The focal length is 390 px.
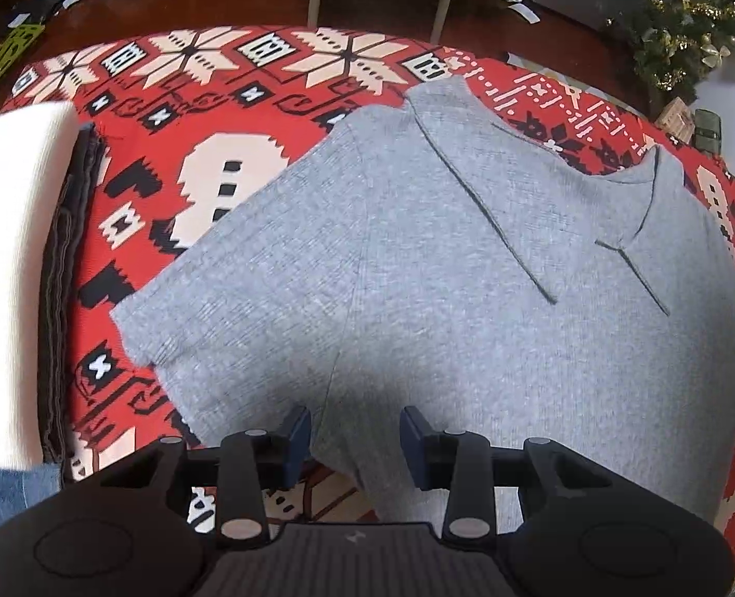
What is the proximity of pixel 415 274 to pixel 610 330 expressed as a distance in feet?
0.488

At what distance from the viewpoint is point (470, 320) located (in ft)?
0.735

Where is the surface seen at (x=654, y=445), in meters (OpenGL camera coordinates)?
(0.223, -0.108, -0.221)

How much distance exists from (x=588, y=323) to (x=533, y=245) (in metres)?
0.066

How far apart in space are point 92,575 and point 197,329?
16.8 cm

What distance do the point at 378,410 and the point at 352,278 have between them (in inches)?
2.89

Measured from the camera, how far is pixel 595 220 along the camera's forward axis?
249 mm

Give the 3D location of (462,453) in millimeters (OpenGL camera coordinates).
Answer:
(24, -38, -89)

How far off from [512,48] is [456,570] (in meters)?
1.329

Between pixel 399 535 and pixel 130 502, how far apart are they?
0.169 ft

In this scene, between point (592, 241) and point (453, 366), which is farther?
point (592, 241)

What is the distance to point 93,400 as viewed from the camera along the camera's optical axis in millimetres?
181

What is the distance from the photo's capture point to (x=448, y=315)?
223 mm

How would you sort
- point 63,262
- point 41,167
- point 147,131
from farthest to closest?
point 147,131
point 63,262
point 41,167

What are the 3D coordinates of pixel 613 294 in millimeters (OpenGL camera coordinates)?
(178, 6, -241)

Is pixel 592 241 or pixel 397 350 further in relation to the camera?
pixel 592 241

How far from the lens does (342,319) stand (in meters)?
0.210

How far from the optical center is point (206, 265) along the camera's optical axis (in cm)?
20.7

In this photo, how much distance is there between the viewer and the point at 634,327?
0.239 metres

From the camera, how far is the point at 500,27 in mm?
1004

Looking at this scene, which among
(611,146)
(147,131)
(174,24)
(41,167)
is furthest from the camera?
(174,24)

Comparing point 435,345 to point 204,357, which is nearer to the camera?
point 204,357

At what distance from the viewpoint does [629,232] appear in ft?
0.833
